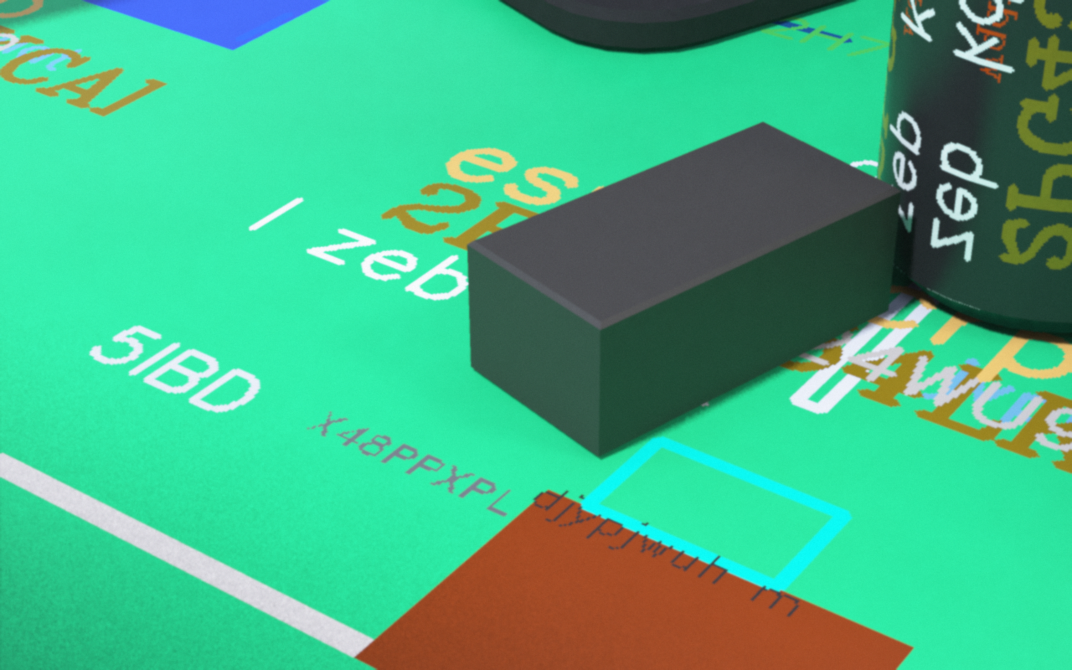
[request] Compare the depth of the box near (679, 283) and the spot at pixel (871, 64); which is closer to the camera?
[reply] That's the box near (679, 283).
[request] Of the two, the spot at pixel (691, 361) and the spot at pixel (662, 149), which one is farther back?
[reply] The spot at pixel (662, 149) is the more distant one.
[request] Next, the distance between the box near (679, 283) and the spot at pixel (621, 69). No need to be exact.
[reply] I get 13 cm.
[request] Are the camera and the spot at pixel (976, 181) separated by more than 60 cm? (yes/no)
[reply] no
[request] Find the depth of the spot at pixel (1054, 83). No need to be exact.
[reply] 32 cm or so.
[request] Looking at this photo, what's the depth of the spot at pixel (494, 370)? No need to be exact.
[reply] It's 33 cm away.
